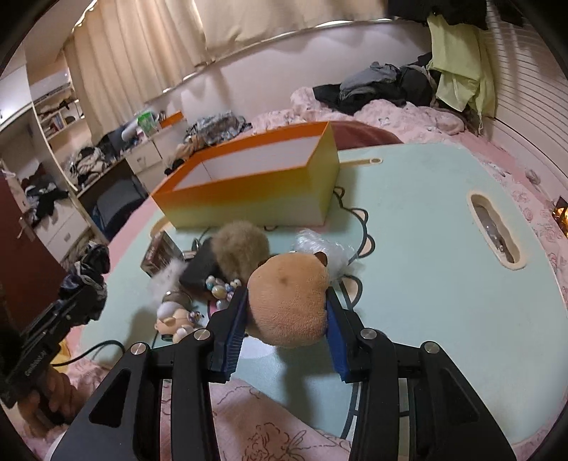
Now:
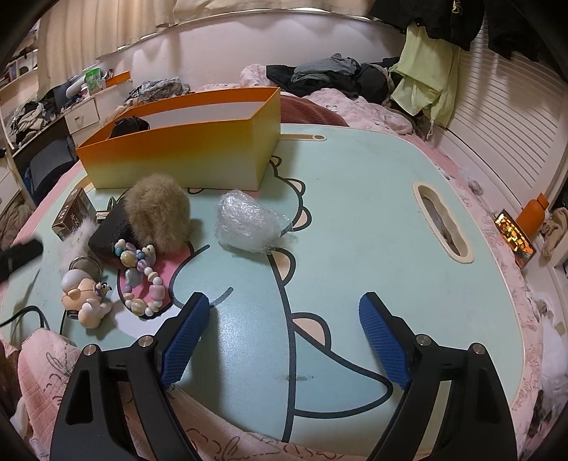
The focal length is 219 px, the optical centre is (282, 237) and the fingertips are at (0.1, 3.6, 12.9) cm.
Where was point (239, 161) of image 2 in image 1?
[303, 200]
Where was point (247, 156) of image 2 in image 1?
[310, 196]
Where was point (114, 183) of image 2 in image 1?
[193, 223]
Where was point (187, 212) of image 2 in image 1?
[267, 251]
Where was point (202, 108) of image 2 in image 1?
[263, 148]
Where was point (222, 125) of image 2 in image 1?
[283, 173]
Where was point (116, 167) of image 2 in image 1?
[193, 211]
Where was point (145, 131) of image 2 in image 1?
[216, 181]
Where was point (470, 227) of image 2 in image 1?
[522, 231]
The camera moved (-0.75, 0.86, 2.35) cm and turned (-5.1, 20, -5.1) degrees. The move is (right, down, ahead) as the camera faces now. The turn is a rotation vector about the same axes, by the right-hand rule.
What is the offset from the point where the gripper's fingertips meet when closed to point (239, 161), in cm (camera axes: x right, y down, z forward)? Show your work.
Match in image 1: (303, 200)
Lens distortion: too large to triangulate
Depth by eye ≈ 16.2 cm
Right of the camera ≈ -3.4 cm
Down from the camera ≈ -6.0 cm
Offset = (right, down, depth) − fingertips = (-3.4, -6.0, 16.2) − (0.1, 3.6, 12.9) = (-3.5, -9.6, 3.3) cm
Between the fingers? no
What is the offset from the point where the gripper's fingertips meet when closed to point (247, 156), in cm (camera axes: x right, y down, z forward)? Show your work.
Match in image 1: (310, 196)
Lens distortion: too large to triangulate
Depth by eye ≈ 15.8 cm
Right of the camera ≈ -2.6 cm
Down from the camera ≈ -6.2 cm
Offset = (right, down, depth) − fingertips = (-2.6, -6.2, 15.8) − (0.1, 3.6, 12.9) = (-2.7, -9.8, 2.9) cm
Between the fingers? no
